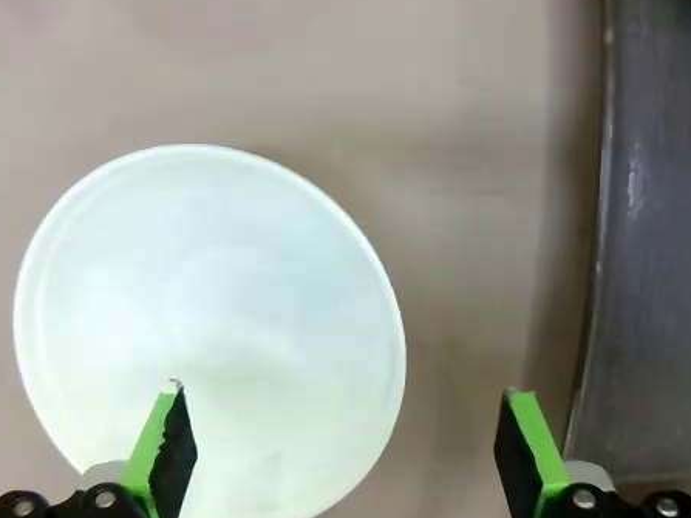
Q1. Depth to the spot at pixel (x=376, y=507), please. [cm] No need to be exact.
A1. Roughly 20 cm

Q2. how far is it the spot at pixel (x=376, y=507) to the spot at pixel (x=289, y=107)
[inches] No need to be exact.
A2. Roughly 6 in

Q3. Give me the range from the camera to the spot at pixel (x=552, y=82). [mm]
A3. Roughly 172 mm

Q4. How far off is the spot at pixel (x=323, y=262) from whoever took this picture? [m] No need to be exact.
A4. Roughly 0.14 m

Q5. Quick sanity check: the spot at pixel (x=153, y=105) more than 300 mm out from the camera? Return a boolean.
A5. False

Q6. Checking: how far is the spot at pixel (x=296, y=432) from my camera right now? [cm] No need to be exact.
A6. Roughly 15 cm

